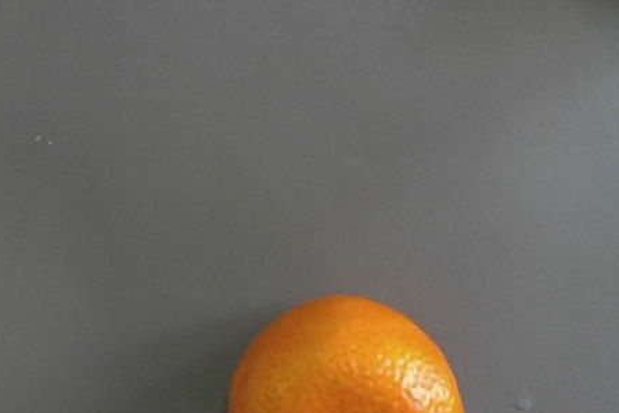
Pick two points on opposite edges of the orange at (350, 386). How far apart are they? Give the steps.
Real size ~ 6.8 cm
Endpoints: (231, 386), (456, 386)
Size in pixels = 456 - 231 = 225 px
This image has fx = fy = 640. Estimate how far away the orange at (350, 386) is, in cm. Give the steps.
Distance = focal length * real size / size in pixels = 640 * 6.8 / 225 = 19.3 cm
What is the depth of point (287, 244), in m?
0.238
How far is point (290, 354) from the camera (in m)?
0.189
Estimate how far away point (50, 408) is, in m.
0.232
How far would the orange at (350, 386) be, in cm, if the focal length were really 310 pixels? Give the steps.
Distance = focal length * real size / size in pixels = 310 * 6.8 / 225 = 9.4 cm
